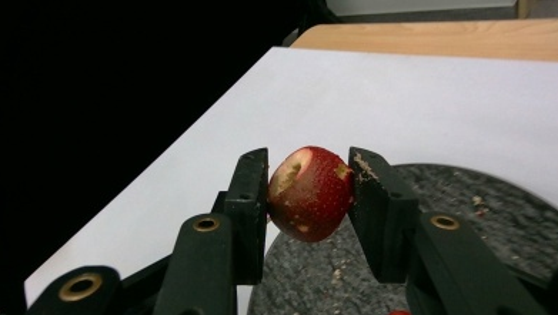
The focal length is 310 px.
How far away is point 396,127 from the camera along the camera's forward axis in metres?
0.30

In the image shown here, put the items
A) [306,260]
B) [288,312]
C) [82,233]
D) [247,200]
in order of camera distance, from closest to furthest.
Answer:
1. [247,200]
2. [288,312]
3. [306,260]
4. [82,233]

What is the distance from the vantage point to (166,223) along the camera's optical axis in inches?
14.64

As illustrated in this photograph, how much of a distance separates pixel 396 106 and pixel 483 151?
101 millimetres

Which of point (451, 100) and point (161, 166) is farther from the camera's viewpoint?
point (161, 166)

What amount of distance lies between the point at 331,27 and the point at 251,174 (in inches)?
20.27

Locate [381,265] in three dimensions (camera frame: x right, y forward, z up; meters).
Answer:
(0.027, 0.080, -0.028)

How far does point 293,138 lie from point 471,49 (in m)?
0.22

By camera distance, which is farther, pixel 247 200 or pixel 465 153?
pixel 465 153

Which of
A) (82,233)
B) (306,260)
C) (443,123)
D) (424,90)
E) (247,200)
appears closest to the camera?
(247,200)

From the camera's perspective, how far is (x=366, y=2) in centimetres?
143.2

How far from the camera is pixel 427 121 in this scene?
283 mm

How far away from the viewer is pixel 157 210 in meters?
0.40

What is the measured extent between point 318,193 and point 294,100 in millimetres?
333

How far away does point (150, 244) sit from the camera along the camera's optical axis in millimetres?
358

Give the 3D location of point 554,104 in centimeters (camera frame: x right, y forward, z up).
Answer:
(21.6, 23.5, 4.1)

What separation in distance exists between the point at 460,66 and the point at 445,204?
176 millimetres

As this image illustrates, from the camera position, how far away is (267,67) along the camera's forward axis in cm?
52.1

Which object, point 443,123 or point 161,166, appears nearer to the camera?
point 443,123

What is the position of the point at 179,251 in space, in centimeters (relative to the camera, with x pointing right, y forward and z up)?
(-2.0, 6.2, -1.9)

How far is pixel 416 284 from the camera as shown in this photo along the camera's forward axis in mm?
69

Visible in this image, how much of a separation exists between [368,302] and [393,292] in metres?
0.02

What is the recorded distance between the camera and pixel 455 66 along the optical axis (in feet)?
1.02
